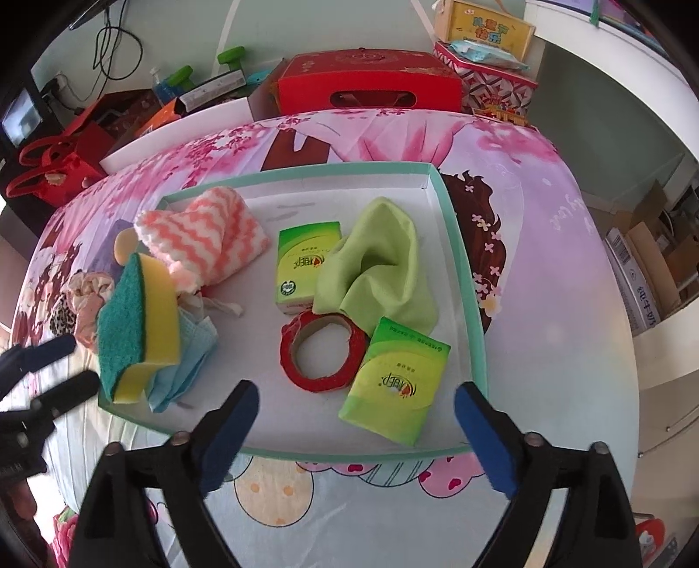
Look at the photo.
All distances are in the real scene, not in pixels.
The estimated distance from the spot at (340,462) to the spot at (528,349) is 15.1 cm.
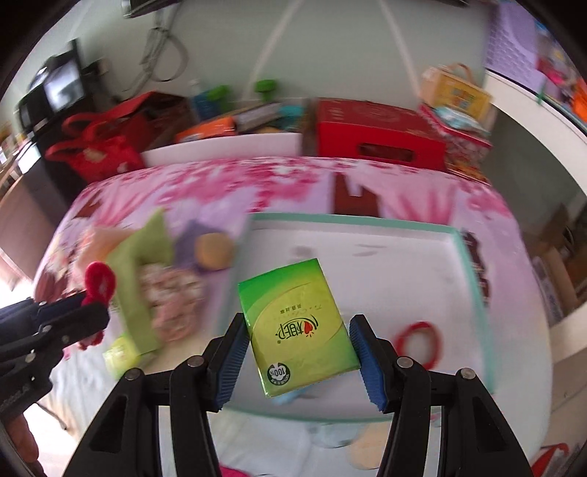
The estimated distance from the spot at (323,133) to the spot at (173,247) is 39.0 cm.
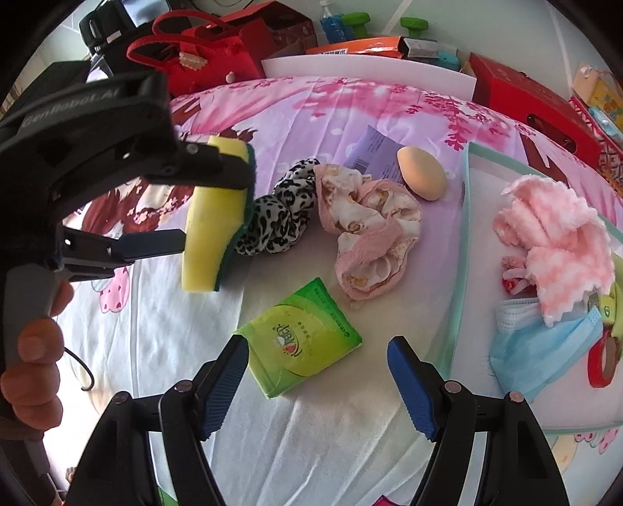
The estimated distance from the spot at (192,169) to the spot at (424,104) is 31.7 cm.
